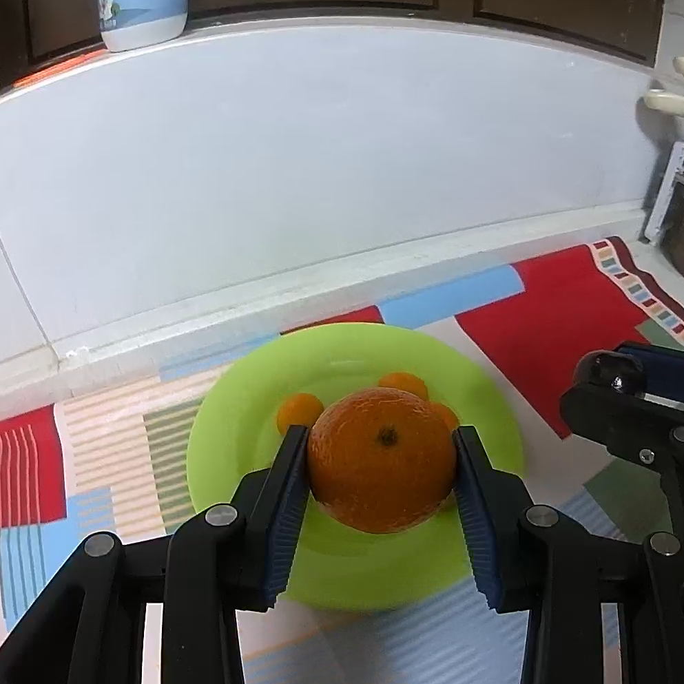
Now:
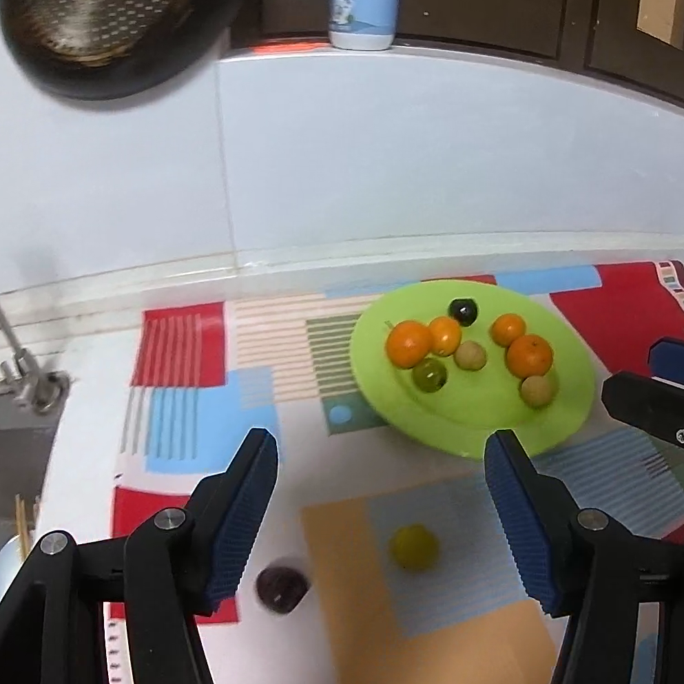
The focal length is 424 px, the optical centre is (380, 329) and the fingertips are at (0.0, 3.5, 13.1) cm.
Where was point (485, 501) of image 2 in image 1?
[377, 643]
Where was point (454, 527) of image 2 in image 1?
out of view
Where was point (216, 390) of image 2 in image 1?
[57, 524]
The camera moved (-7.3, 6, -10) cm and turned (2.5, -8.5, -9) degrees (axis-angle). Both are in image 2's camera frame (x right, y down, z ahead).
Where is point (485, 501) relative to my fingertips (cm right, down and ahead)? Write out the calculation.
Match in image 1: (377, 643)
Lens distortion: too large to triangulate
Depth by eye ~ 27.0 cm
Right of the camera ~ 7.3 cm
Down from the camera ~ 12.0 cm
From the fingertips = (right, down, depth) - fingertips = (7.3, 12.0, 27.0) - (0.0, 3.5, 13.1) = (7.3, 8.5, 13.9) cm
Between the fingers? no
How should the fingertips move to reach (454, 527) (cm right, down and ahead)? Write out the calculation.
Match in image 1: out of view, so can't triangulate
Depth by eye ~ 25.5 cm
Right of the camera ~ 4.8 cm
Down from the camera ~ 13.1 cm
From the fingertips = (right, down, depth) - fingertips = (4.8, 13.1, 25.5) - (0.0, 3.5, 13.1) = (4.8, 9.6, 12.4) cm
Between the fingers? no
